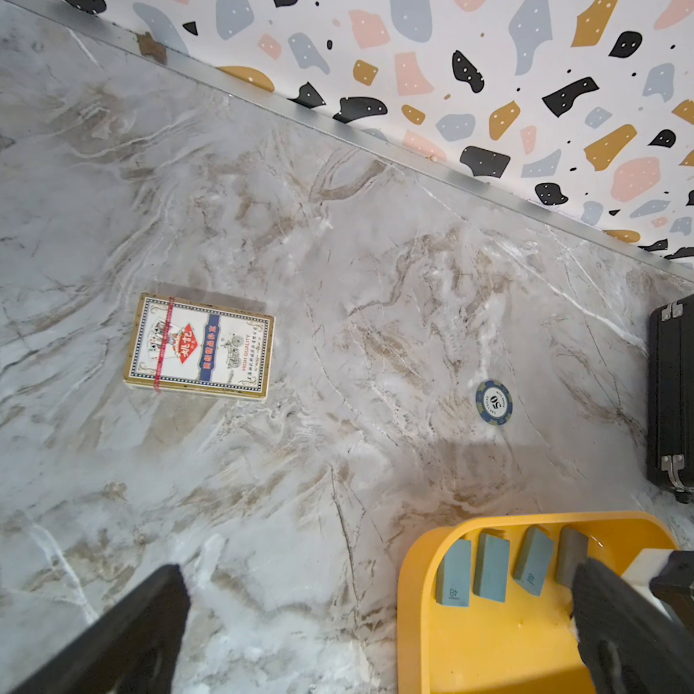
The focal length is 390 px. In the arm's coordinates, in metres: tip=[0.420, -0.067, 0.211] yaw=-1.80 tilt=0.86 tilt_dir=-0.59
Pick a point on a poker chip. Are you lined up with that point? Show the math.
Poker chip: at (492, 396)
Spot straight below the gripper: (271, 529)
Offset right in the picture ≈ 0.190 m
Offset up in the picture ≈ 0.104 m
Picture right, in the arm's axes = (cos(yaw), sin(yaw)) = (cos(-1.80), sin(-1.80)) = (-0.227, -0.974)
Picture up, in the arm's axes = (-sin(yaw), cos(yaw)) = (0.974, -0.227)
Move = offset right * picture right + offset up * picture up = 0.190 * (-0.227, -0.974) + 0.104 * (0.974, -0.227) = (0.058, -0.209) m
New position = tip + move = (0.420, -0.067) + (0.058, -0.209) = (0.478, -0.276) m
Length of the move = sqrt(0.058^2 + (-0.209)^2) = 0.217 m
Lined up (within 0.02 m)? 0.217 >= 0.02, so no
